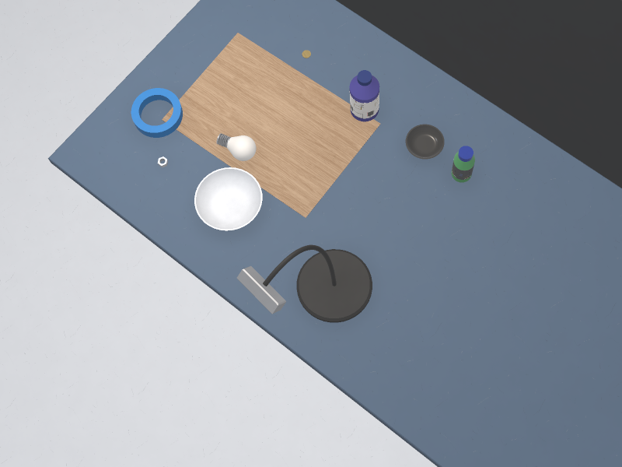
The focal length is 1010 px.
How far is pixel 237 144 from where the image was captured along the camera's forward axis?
6.992 ft

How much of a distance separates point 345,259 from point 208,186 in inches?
13.17

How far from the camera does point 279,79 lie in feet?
7.36

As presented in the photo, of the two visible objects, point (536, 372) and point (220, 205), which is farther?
point (220, 205)

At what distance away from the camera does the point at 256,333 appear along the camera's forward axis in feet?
9.18

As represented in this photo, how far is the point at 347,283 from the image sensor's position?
2.05 m

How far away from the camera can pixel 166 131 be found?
86.19 inches

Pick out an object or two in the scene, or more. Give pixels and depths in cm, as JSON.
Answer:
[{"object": "bottle", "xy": [463, 164], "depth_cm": 205.9}]

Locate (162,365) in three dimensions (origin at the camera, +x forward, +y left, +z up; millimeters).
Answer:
(2779, 409, -364)

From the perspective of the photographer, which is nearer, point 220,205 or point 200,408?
point 220,205

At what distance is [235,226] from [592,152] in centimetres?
91.9

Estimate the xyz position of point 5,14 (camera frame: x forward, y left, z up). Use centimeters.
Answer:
(321.3, 97.3, 69.8)

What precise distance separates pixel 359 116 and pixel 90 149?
592 millimetres

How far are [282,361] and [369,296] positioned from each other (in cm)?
78.5

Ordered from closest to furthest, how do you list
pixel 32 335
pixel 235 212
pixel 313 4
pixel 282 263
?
pixel 282 263
pixel 235 212
pixel 313 4
pixel 32 335

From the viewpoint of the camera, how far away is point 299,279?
2055 mm

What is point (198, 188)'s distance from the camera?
6.957 feet

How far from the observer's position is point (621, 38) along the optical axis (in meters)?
2.01
